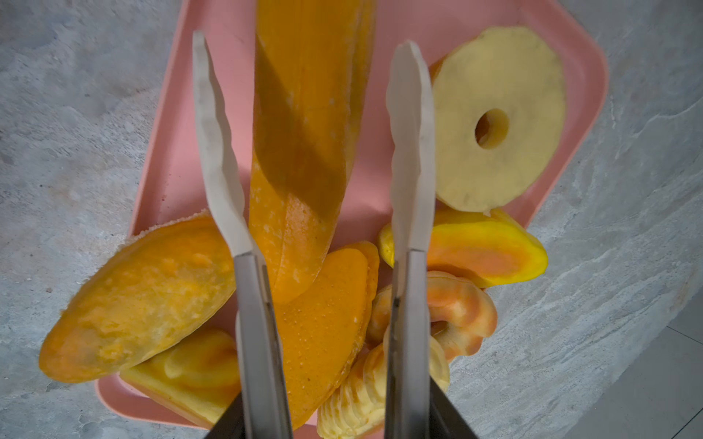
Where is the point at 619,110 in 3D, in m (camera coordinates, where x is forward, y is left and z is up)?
(0.202, -0.229, 0.097)

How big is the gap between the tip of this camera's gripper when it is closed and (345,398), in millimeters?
84

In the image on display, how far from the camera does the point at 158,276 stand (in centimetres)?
12.7

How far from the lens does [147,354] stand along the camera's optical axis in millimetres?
143

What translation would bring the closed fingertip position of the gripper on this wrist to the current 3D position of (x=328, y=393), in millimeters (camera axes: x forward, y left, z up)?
(65, 5, -43)

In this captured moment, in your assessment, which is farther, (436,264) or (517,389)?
(517,389)

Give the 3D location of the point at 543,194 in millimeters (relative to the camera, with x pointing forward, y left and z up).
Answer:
(200, -166, 33)

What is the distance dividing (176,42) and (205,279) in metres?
0.12

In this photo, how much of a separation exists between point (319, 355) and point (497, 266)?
0.14 meters

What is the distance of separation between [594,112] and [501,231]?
0.12 m

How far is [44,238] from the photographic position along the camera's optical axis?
0.16 meters

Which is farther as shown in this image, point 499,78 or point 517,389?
point 517,389

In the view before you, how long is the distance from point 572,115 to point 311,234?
223 millimetres

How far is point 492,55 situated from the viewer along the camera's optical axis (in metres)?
0.12

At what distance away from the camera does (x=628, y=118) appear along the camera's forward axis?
0.675 ft

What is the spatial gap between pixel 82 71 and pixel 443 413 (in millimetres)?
227

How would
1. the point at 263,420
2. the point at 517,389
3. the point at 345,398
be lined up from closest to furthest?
the point at 263,420, the point at 345,398, the point at 517,389

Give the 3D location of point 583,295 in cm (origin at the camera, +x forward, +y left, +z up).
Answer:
(26.7, -26.5, -5.9)

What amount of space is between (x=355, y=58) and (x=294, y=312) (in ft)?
0.46

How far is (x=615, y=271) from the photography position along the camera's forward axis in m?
0.26

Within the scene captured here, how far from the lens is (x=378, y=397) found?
138 mm

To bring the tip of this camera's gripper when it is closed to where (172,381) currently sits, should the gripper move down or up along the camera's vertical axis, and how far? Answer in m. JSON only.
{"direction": "down", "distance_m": 0.028}

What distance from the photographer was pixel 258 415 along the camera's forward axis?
0.208ft

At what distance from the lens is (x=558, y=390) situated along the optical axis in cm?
31.7

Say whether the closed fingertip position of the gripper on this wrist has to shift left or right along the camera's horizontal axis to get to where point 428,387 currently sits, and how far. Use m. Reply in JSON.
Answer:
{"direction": "right", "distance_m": 0.026}

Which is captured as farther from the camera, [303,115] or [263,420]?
[303,115]

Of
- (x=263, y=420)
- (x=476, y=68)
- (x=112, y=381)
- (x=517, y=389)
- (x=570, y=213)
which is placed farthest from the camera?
(x=517, y=389)
